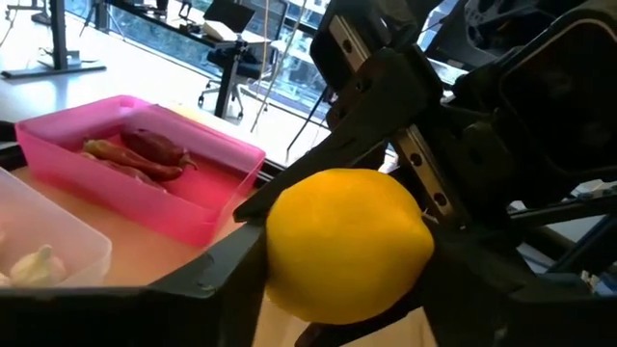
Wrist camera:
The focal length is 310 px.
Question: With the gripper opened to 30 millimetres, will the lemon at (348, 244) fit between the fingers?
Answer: No.

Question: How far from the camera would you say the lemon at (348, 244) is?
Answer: 3.2 inches.

